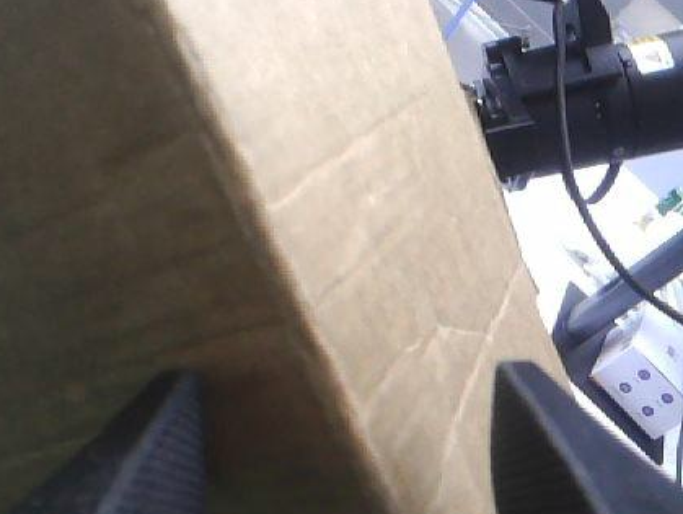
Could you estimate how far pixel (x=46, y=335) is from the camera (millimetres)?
The depth is 121 millimetres.
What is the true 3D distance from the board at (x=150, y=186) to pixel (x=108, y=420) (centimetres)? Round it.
Approximately 4 centimetres.
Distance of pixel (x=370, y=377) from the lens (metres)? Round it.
About 0.12 metres from the camera.
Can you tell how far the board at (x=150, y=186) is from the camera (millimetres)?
Around 107 millimetres.
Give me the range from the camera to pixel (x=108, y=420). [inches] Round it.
It's 5 inches away.
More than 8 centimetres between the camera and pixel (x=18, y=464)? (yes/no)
yes
